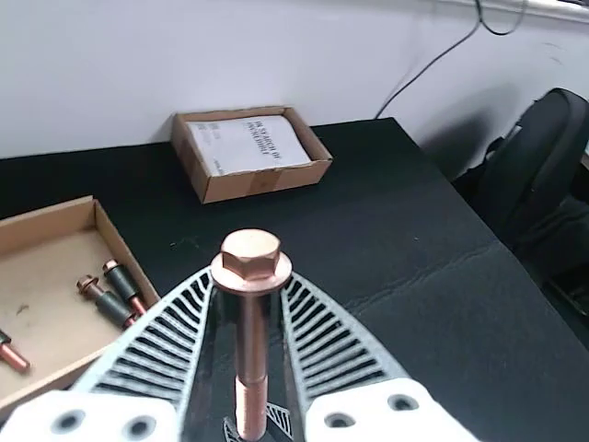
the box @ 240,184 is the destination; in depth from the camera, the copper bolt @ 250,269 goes farther
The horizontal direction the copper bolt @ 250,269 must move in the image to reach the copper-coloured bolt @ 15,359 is left.
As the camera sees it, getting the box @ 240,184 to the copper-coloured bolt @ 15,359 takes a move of 181 millimetres left, 174 millimetres down and 216 millimetres back.
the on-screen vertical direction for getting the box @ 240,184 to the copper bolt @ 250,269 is down
